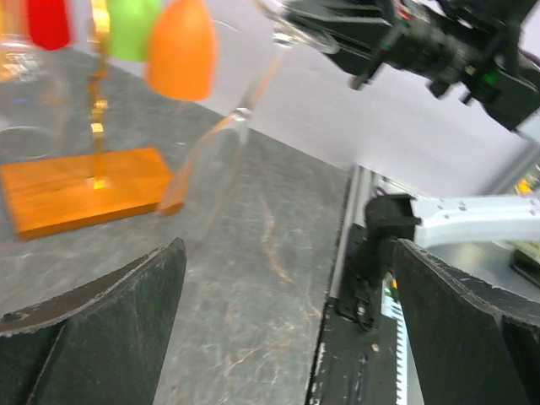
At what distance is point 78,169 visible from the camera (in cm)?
53.6

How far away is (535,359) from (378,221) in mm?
445

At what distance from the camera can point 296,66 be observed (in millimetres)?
728

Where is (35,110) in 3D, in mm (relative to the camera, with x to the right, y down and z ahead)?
(-212, -83, 343)

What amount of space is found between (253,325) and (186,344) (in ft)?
0.284

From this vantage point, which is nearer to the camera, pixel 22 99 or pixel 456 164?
pixel 22 99

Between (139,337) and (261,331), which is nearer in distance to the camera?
(139,337)

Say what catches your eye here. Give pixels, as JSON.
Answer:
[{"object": "glass", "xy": [218, 160]}]

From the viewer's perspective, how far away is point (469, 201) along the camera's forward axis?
484 millimetres

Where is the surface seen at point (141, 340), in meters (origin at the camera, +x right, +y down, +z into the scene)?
(-0.037, 0.040, 0.107)

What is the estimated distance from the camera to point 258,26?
70.2cm

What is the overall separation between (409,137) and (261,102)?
32.5 cm

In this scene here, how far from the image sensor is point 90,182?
20.70 inches

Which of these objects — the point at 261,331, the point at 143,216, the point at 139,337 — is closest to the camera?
the point at 139,337

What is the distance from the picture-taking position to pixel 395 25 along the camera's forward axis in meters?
0.275

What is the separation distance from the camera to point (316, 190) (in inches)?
28.14

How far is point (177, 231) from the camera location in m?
0.539

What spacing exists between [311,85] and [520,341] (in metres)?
0.732
